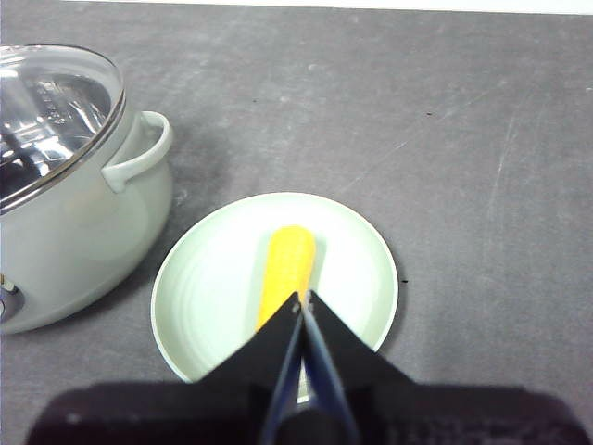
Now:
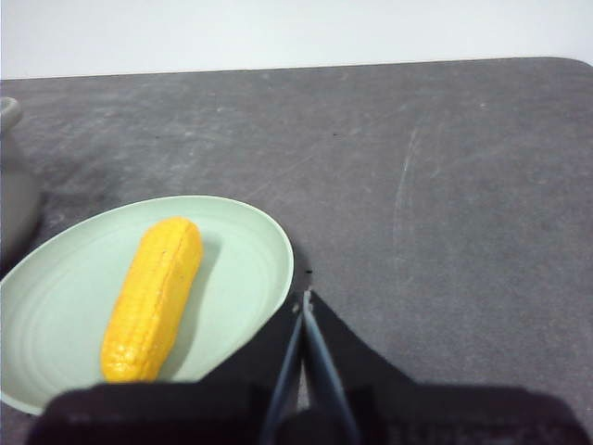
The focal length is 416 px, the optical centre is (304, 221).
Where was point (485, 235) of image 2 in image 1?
[570, 262]
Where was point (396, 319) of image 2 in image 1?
[480, 340]
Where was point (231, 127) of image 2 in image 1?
[324, 94]
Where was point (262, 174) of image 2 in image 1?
[358, 161]
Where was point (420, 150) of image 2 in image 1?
[516, 147]
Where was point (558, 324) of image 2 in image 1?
out of view
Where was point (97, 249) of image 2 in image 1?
[225, 238]
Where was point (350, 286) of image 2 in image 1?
[442, 302]
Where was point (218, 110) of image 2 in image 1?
[309, 68]
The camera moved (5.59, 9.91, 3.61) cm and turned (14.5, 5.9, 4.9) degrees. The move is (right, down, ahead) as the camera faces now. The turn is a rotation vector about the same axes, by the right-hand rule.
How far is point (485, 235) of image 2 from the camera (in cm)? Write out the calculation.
Same point in image 1: (570, 262)
Lens distortion: small
Corrected for the turn = (570, 262) rotated by (-14.5, -5.9, -4.9) degrees = (531, 346)
Disparity in y = 346 − 235 = 111 px
Pixels from centre = 346 − 221 = 125 px
Depth = (focal length × move down − pixels from centre × move ahead) ÷ disparity = (416 × 9.91 − 125 × 3.61) ÷ 111 = (4122.56 − 451.25) ÷ 111 = 3671.31 ÷ 111 = 33.1 cm
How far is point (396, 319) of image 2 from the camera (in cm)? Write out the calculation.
Same point in image 1: (480, 340)
Lens distortion: small
Corrected for the turn = (480, 340) rotated by (-14.5, -5.9, -4.9) degrees = (462, 442)
Disparity in y = 442 − 319 = 123 px
Pixels from centre = 442 − 221 = 221 px
Depth = (focal length × move down − pixels from centre × move ahead) ÷ disparity = (416 × 9.91 − 221 × 3.61) ÷ 123 = (4122.56 − 797.81) ÷ 123 = 3324.75 ÷ 123 = 27.0 cm
